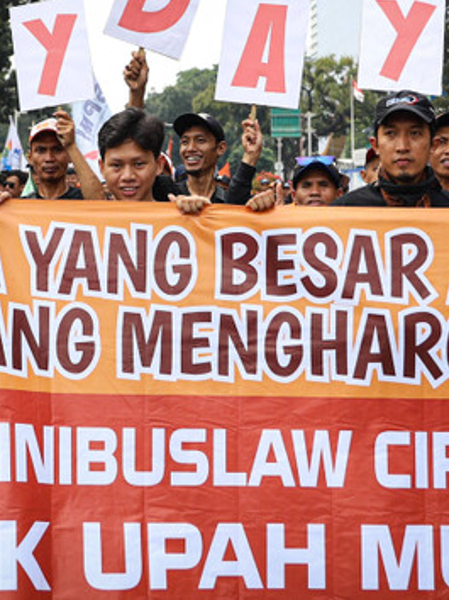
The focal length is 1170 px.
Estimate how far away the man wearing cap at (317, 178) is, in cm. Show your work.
Endpoints: (291, 182), (342, 182)
Physical span ≈ 30.7 cm
Apparent span = 342 - 291 = 51 px
Depth = focal length · physical span / apparent span = 1170 · 30.7 / 51 = 704.3 cm
